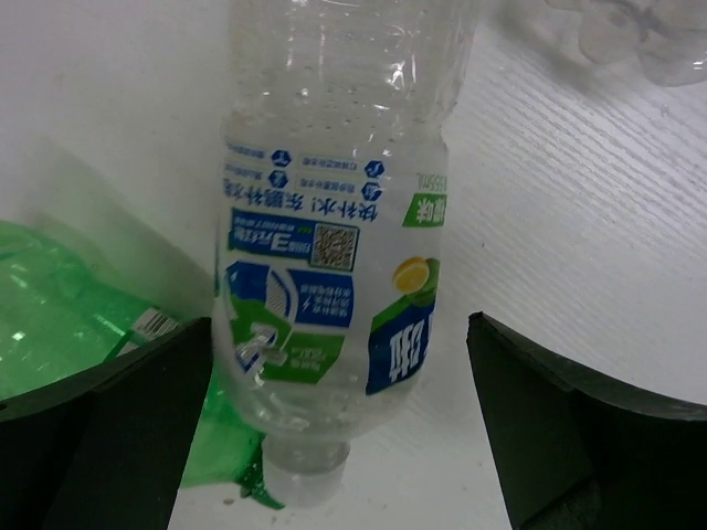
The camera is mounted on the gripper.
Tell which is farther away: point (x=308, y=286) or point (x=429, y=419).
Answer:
point (x=429, y=419)
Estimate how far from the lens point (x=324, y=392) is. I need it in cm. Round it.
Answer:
12 cm
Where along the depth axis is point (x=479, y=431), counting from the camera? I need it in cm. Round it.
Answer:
19 cm
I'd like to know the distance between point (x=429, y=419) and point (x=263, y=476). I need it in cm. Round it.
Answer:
7 cm
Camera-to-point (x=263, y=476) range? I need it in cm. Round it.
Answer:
18 cm
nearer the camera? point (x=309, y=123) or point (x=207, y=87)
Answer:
point (x=309, y=123)
